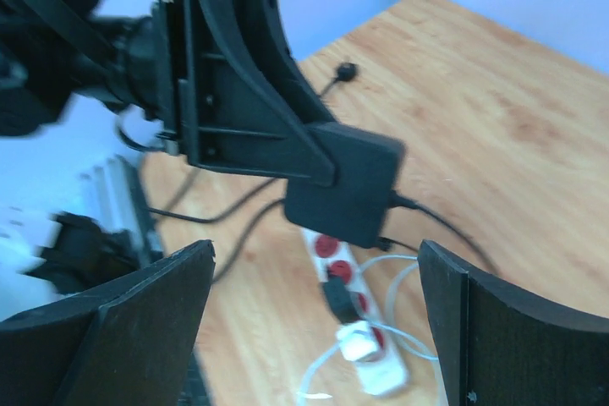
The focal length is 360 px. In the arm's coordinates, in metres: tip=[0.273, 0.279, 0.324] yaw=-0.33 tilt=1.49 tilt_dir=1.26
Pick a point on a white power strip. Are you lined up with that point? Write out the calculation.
White power strip: pixel (381, 372)
Where the gripper would land if lowered vertically: (383, 374)
Offset right in the image: about -0.002 m
Offset up in the image: about 0.002 m
Image right, in the arm's axes = (cos(yaw), sin(yaw)) = (cos(-0.33), sin(-0.33)) = (0.946, -0.324)
Image up, in the arm's axes = (-sin(yaw), cos(yaw)) = (0.324, 0.946)
Move = offset right * image right + offset up * image up = -0.002 * (0.946, -0.324) + 0.002 * (0.324, 0.946) = (-0.001, 0.003) m
Target = tip + move = (0.273, 0.279) + (-0.001, 0.003) = (0.272, 0.282) m
Distance to move = sqrt((-0.001)^2 + 0.003^2) = 0.003 m
Lined up (within 0.02 m)? 0.003 < 0.02, so yes
